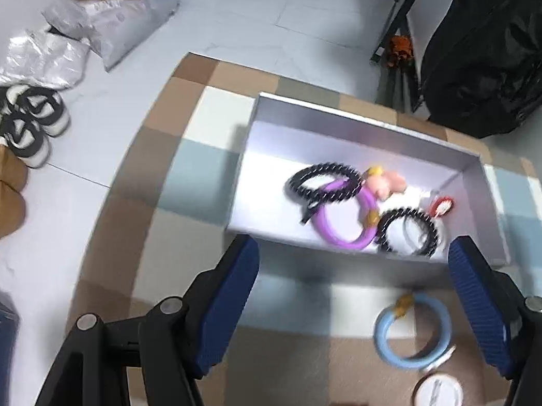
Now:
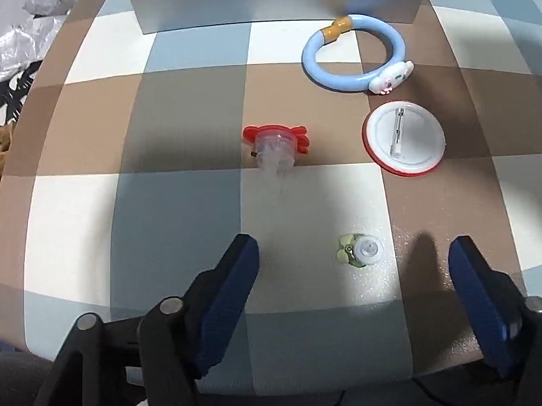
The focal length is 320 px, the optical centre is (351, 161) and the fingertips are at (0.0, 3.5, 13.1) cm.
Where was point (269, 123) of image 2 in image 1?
[349, 398]
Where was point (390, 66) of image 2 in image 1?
[438, 350]
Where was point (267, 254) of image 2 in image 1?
out of view
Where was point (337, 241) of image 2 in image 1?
out of view
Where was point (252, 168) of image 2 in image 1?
out of view
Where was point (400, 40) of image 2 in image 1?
[448, 325]
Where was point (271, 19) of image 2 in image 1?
[348, 281]
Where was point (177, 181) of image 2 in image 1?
out of view
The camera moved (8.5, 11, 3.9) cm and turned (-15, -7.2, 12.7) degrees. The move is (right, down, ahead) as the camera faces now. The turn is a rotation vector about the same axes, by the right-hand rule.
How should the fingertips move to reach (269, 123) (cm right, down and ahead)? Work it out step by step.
Same point in image 1: (349, 398)
Lens distortion: too large to triangulate
Depth by eye ≈ 14.7 cm
Right of the camera = (x − centre x) × depth / focal length = (269 − 351) × 14.7 / 320 = -3.8 cm
Down from the camera = (y − centre y) × depth / focal length = (123 − 161) × 14.7 / 320 = -1.7 cm
From the fingertips = (right, down, depth) − fingertips = (-3.8, -1.7, 14.7) − (0.0, 3.5, 13.1) = (-3.8, -5.2, 1.6) cm
Would closing now pinch that exact spot? no
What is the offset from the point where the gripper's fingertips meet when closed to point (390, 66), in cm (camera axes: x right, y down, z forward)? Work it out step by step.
Same point in image 1: (438, 350)
Lens distortion: too large to triangulate
Depth by eye ≈ 15.3 cm
Right of the camera ≈ 1.9 cm
Down from the camera ≈ -4.7 cm
From the fingertips = (right, down, depth) − fingertips = (1.9, -4.7, 15.3) − (0.0, 3.5, 13.1) = (1.9, -8.2, 2.2) cm
Would closing now pinch that exact spot? no
